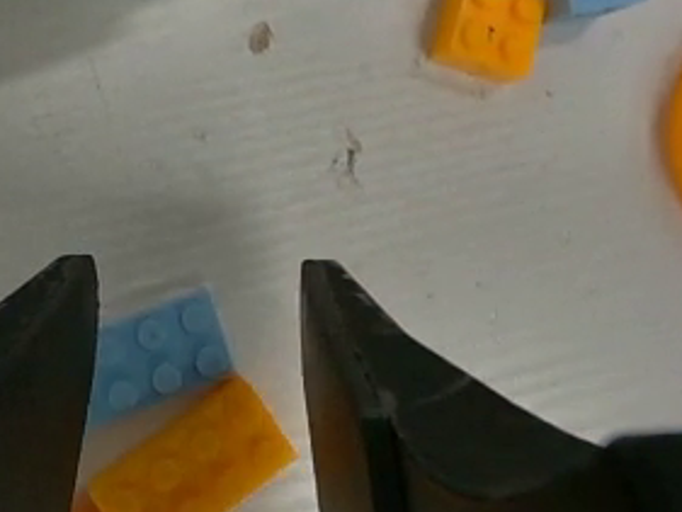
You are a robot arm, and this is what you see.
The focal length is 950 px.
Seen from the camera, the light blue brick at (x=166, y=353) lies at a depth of 0.163 m.
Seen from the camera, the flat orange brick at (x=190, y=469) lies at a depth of 0.159 m.
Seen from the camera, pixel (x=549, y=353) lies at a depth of 0.188 m.
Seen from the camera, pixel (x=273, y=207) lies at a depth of 0.170 m.
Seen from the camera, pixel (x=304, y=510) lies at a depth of 0.174 m.
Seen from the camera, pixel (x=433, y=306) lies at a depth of 0.180 m.
